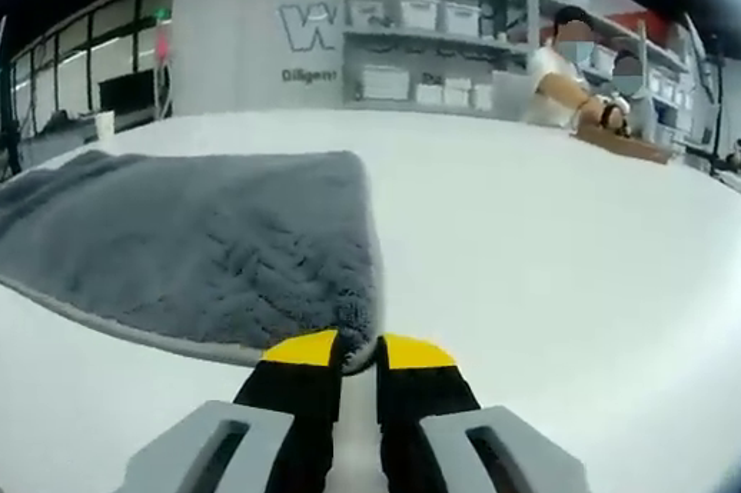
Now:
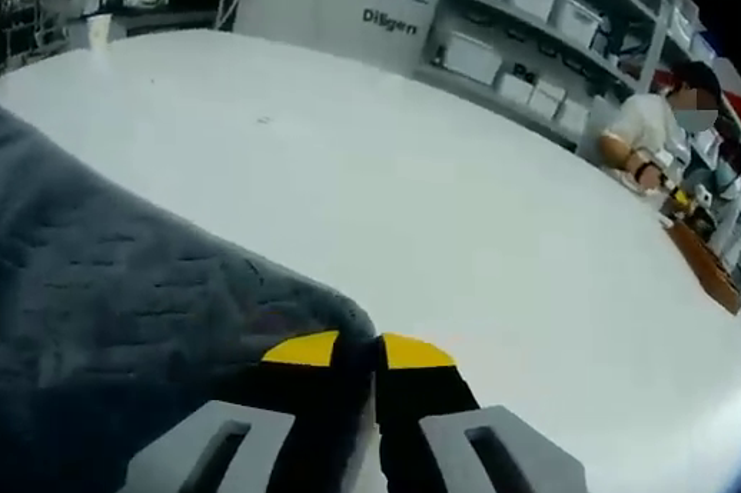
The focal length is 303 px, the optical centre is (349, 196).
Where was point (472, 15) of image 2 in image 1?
[374, 46]
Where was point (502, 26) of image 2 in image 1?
[402, 46]
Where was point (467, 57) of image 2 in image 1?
[381, 83]
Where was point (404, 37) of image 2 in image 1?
[323, 85]
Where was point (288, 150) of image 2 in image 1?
[317, 143]
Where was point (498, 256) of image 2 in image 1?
[429, 150]
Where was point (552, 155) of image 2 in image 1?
[462, 122]
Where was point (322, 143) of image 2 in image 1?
[329, 139]
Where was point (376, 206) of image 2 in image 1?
[369, 147]
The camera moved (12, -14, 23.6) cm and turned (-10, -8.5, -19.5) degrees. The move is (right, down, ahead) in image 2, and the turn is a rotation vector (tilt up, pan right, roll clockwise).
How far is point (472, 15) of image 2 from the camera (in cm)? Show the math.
In image 1: (374, 46)
Lens distortion: too large to triangulate
Depth by eye ≈ 191.2 cm
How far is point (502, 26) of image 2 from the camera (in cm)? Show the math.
In image 1: (402, 46)
Lens distortion: too large to triangulate
Depth by eye ≈ 187.7 cm
